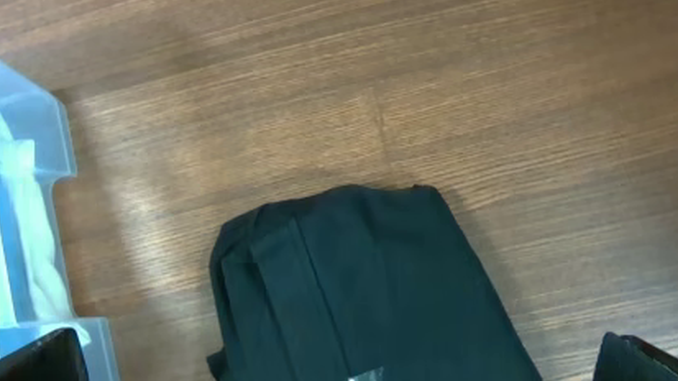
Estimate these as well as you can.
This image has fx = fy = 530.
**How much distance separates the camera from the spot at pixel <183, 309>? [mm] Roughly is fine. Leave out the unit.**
371

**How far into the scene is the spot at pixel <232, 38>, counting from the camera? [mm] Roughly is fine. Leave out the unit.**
388

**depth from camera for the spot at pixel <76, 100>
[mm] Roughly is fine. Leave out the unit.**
393

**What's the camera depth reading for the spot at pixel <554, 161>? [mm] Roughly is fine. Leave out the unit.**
360

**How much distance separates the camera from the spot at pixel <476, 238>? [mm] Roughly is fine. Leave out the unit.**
359

